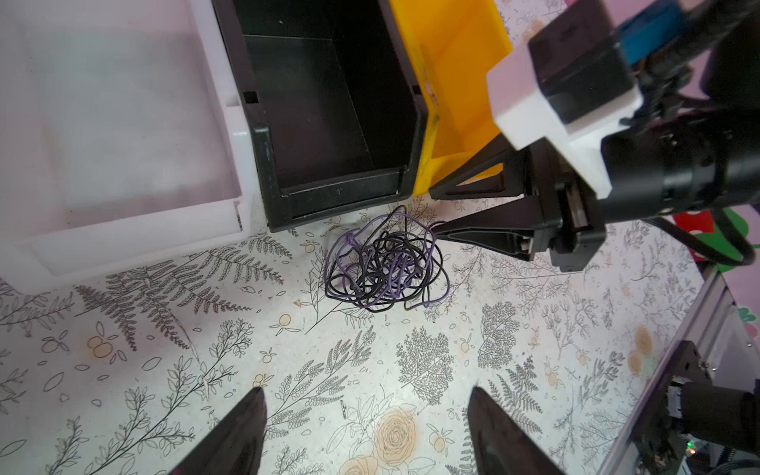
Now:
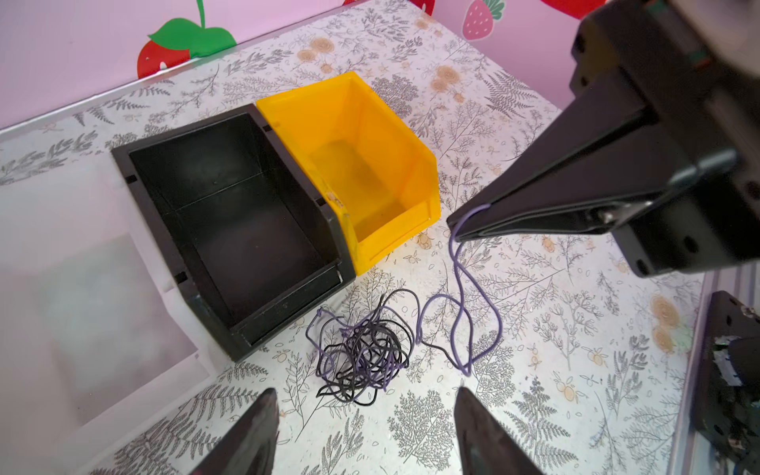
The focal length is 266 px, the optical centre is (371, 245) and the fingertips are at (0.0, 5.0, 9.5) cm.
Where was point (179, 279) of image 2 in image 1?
[247, 99]
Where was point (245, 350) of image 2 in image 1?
[284, 221]
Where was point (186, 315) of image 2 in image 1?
[244, 146]
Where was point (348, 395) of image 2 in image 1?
[365, 302]
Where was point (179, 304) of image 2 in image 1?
[241, 128]
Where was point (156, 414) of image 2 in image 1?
[165, 251]
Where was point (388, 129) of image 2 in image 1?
[490, 51]
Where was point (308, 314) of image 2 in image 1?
[350, 214]
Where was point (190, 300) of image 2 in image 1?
[253, 130]
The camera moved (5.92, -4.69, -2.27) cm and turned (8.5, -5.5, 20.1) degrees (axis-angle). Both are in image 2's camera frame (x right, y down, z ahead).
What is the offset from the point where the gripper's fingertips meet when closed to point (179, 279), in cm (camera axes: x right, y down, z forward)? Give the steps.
Same point in image 1: (247, 99)
Lens distortion: small, but non-square pixels can throw off triangulation
Depth ≈ 17.9 cm
Right of the camera ≈ -12.9 cm
Down from the camera ≈ 2.1 cm
From the fingertips = (right, down, depth) - fingertips = (-12.9, 2.1, 17.9) - (0.0, 5.0, 9.5) = (-12.9, -2.9, 8.4) cm
Between the fingers? no
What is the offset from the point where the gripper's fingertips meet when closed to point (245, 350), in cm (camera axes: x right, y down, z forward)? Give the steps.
Same point in image 1: (284, 221)
Lens distortion: small
Without the rotation = (284, 221) rotated by (-8.5, 5.5, -20.1) degrees = (315, 286)
Parallax in x = 315 - 245 = 70 px
Pixels from centre = 315 - 371 = -56 px
Depth = (focal length · move right - pixels from centre · move ahead) / parallax = (266 · 5.92 - (-56) · (-2.27)) / 70 = (1574.72 - 127.12) / 70 = 1447.6 / 70 = 20.7 cm
Right of the camera ≈ -9.7 cm
Down from the camera ≈ 7.6 cm
From the fingertips = (right, down, depth) - fingertips = (-9.7, 7.6, 20.7) - (0.0, 5.0, 9.5) = (-9.7, 2.6, 11.2) cm
Between the fingers? no
